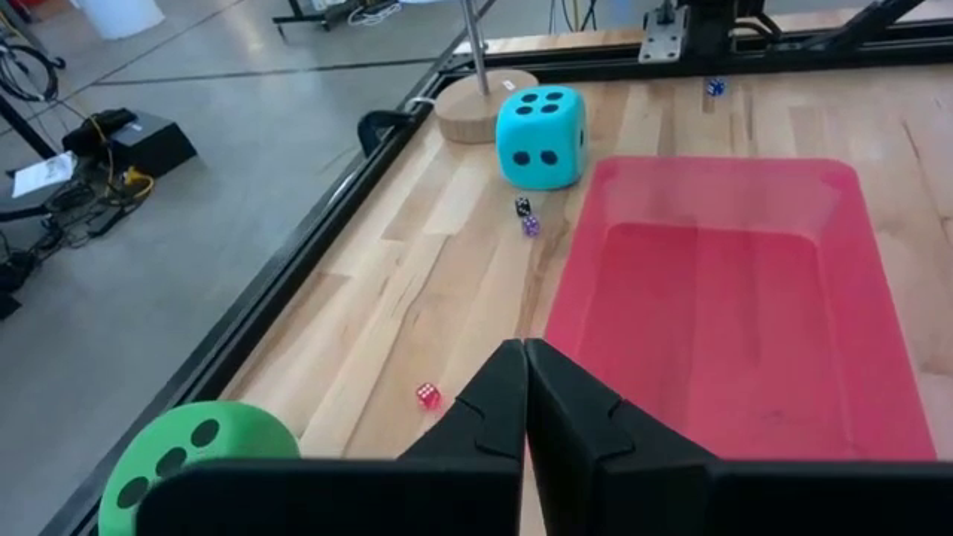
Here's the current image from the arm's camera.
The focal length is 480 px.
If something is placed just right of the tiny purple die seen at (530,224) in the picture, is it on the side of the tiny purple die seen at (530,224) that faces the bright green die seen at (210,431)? no
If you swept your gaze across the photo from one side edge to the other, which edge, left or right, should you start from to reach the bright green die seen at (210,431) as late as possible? right
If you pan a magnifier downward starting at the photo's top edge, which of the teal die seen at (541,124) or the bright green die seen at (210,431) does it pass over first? the teal die
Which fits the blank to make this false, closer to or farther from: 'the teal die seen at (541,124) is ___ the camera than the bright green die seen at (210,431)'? closer to
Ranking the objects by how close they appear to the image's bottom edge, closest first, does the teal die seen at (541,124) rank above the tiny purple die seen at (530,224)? no
